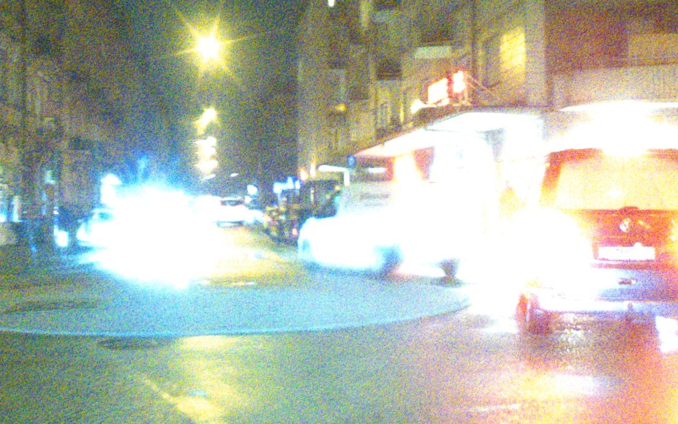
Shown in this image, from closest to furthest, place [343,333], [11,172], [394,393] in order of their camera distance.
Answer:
[394,393], [343,333], [11,172]

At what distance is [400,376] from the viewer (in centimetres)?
765

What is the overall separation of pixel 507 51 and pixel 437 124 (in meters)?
3.23

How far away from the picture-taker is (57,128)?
138 feet

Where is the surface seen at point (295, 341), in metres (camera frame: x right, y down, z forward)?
(-0.47, 1.31, 9.63)

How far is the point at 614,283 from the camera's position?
8.93 m

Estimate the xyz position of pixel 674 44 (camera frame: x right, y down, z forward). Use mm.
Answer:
(7819, -3735, 21294)

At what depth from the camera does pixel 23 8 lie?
38.2 meters

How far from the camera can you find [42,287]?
50.4 feet

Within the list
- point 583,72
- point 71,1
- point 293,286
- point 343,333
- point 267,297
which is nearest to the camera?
point 343,333

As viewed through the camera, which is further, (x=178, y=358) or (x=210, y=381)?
(x=178, y=358)

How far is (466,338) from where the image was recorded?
961 centimetres

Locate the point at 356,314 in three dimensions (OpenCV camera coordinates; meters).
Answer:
(0.22, 1.20, 11.12)

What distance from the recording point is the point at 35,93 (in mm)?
40239

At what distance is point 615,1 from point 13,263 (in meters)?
16.9

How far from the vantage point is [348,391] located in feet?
24.2

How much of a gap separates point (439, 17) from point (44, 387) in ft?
87.7

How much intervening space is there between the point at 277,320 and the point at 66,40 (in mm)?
42906

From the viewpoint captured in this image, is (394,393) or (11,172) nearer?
(394,393)

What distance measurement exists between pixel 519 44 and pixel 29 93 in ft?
77.9

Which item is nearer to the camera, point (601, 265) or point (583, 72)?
point (601, 265)

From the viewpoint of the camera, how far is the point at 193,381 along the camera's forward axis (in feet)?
24.9

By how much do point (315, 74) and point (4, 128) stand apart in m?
39.8
